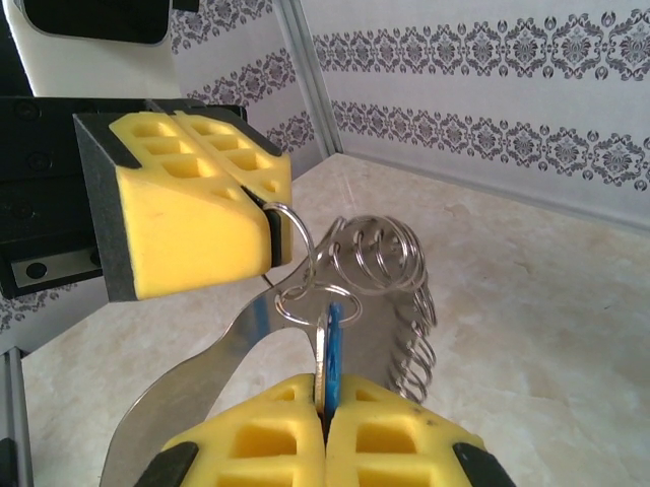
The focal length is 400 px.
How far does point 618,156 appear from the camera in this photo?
0.483 meters

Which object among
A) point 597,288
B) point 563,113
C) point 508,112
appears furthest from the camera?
point 508,112

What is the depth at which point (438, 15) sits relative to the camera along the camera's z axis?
55.9cm

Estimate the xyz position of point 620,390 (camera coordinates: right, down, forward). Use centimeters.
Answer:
(26.4, 12.7, 35.3)

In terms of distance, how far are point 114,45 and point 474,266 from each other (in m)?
0.476

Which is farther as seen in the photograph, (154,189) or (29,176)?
(29,176)

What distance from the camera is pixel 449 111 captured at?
2.095ft

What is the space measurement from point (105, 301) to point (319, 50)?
0.640 meters

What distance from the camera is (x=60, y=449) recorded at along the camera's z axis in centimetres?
48.2

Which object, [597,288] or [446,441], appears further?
[597,288]

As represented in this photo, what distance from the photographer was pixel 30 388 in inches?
23.00

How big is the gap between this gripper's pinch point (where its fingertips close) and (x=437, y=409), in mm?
338

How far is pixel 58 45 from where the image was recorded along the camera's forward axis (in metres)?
0.130

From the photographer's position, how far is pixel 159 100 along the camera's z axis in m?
0.138

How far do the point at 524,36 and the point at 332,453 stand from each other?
1.877ft

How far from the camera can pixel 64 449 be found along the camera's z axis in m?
0.480

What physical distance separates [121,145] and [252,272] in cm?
4.8

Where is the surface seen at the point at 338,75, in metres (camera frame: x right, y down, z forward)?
(0.027, -0.344, 0.795)

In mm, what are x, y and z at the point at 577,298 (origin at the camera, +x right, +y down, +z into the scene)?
(278, 56, 437)

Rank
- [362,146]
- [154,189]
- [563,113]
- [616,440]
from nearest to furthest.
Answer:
[154,189] → [616,440] → [563,113] → [362,146]

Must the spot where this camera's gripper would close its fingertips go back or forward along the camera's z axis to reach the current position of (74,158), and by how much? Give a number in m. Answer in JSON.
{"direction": "forward", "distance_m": 0.035}

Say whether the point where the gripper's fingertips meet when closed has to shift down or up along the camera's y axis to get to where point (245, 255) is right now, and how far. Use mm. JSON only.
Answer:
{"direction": "up", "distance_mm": 34}

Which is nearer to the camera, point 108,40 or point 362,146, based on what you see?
point 108,40

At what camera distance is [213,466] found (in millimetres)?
58

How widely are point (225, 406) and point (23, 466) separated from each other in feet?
0.857

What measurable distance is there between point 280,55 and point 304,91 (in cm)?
8.9

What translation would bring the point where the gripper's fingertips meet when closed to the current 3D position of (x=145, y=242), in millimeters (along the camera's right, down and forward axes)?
(-44, -36, 3)
